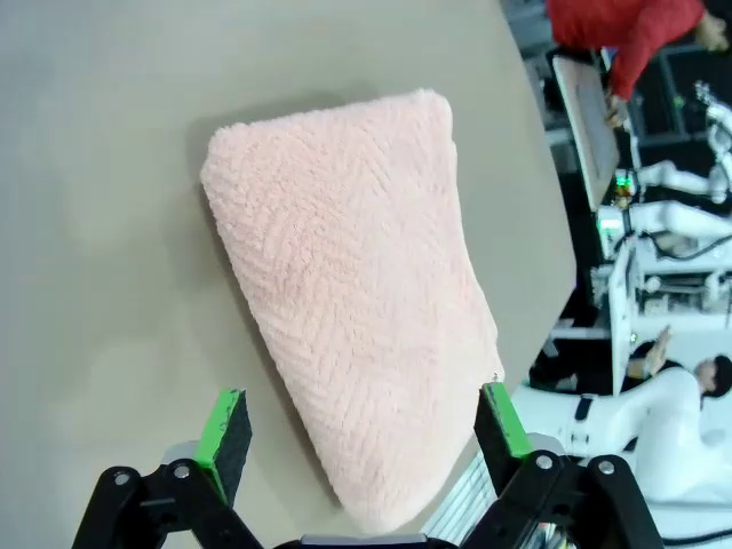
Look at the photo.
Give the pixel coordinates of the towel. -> x=356, y=285
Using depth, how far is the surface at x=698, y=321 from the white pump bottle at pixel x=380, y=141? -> I'd need a view that shows the white pump bottle, and this one doesn't.
